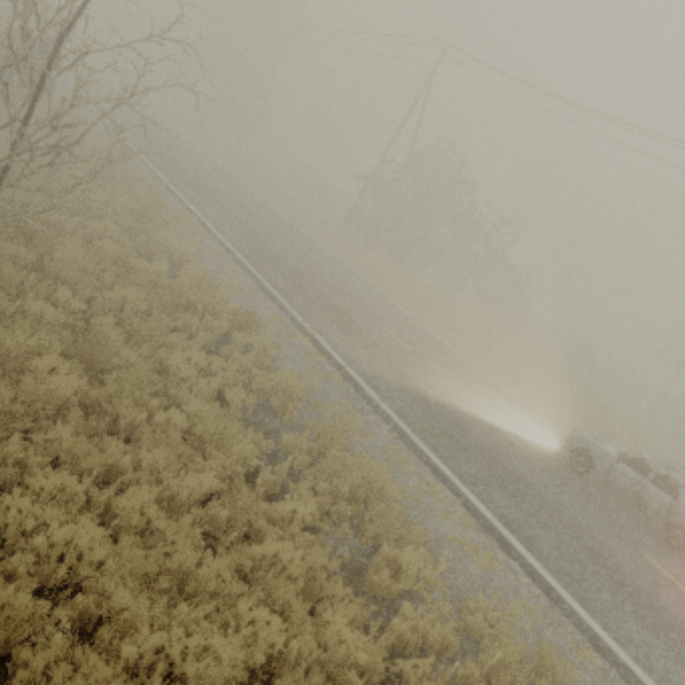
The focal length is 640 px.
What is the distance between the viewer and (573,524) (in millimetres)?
12016

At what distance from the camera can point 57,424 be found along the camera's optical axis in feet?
26.0

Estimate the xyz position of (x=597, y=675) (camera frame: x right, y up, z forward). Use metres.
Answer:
(3.37, -4.34, 8.34)

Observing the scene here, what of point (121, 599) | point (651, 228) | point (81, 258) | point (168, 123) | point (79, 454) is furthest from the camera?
point (651, 228)

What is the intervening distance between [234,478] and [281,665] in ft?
10.2

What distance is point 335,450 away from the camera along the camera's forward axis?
1030cm

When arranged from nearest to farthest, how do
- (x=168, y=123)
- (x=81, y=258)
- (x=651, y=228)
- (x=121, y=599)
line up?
(x=121, y=599) < (x=81, y=258) < (x=168, y=123) < (x=651, y=228)

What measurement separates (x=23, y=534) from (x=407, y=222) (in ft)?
95.7

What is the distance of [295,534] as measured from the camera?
827 centimetres

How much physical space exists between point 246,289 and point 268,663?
39.4 feet

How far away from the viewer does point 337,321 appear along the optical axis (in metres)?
17.9

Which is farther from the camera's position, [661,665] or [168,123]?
[168,123]

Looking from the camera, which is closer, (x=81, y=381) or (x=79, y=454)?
(x=79, y=454)

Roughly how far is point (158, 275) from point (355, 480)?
7.75 meters

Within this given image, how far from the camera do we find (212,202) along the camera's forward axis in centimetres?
2571

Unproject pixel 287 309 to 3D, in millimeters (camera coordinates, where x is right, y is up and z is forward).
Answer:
(-1325, 916, 17097)

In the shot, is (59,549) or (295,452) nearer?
(59,549)

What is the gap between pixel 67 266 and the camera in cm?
1182

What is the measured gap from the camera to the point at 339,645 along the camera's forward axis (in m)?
6.50

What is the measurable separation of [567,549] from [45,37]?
26521 mm

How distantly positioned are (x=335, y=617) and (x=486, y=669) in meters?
1.95
